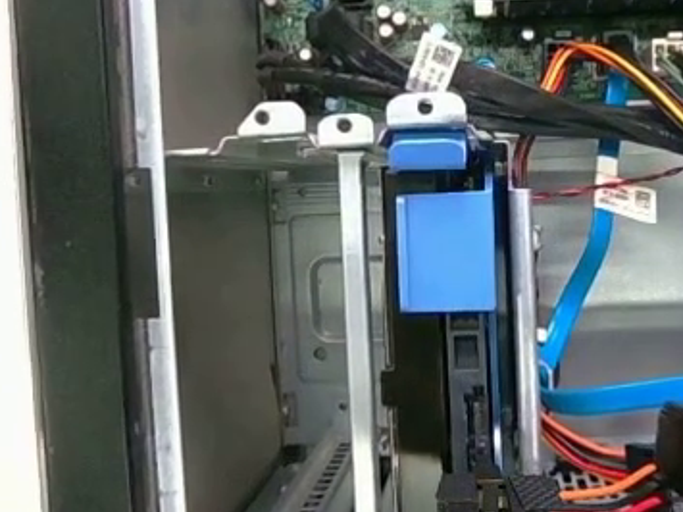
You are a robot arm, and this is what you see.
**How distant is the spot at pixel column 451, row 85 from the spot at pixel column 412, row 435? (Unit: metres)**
Approximately 0.113 metres.

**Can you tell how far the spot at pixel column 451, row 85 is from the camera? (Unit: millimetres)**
The camera is 237 millimetres from the spot at pixel column 451, row 85.

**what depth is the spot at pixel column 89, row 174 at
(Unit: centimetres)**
It's roughly 16.4 centimetres from the lens.

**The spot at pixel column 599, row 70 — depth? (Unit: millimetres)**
Estimated at 263 millimetres.

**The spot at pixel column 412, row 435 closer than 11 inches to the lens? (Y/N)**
Y.

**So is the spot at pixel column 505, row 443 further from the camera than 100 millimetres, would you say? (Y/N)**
Y.

